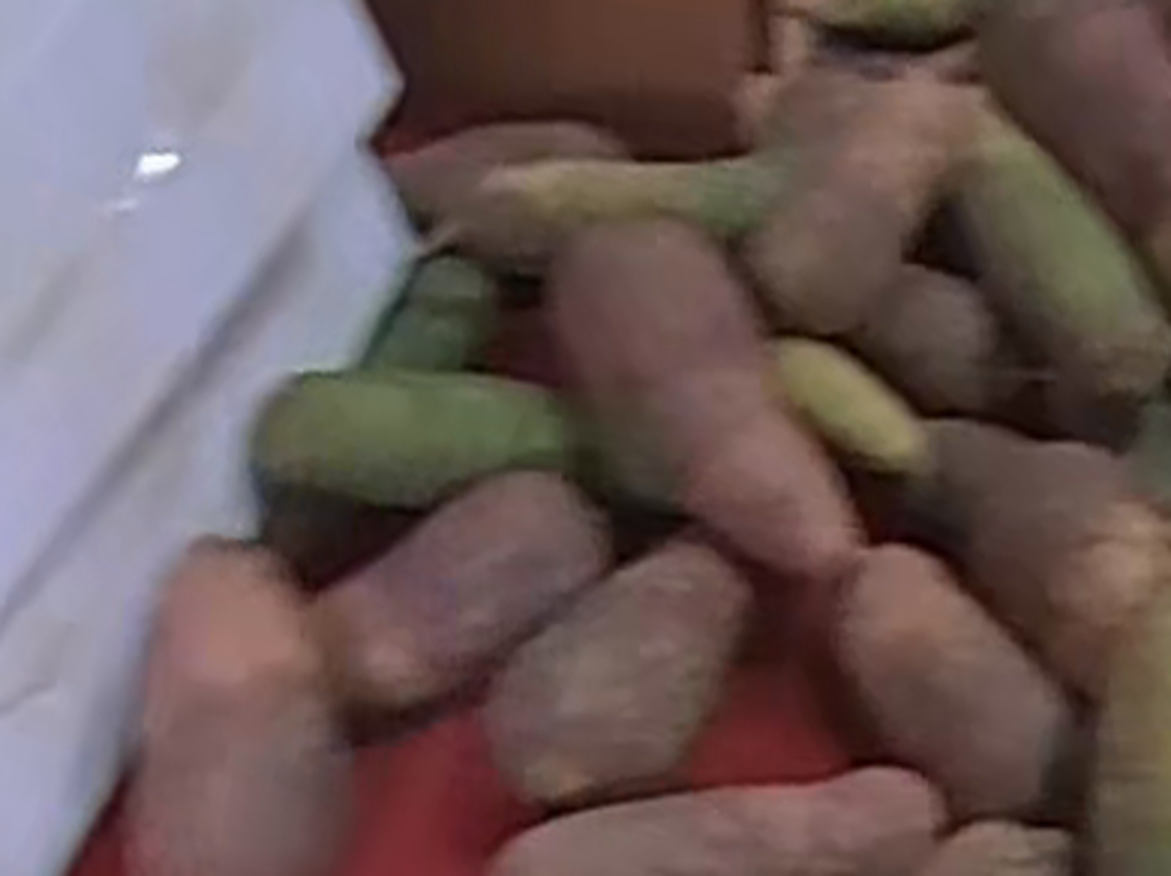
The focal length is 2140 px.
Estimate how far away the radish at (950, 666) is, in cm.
80.8
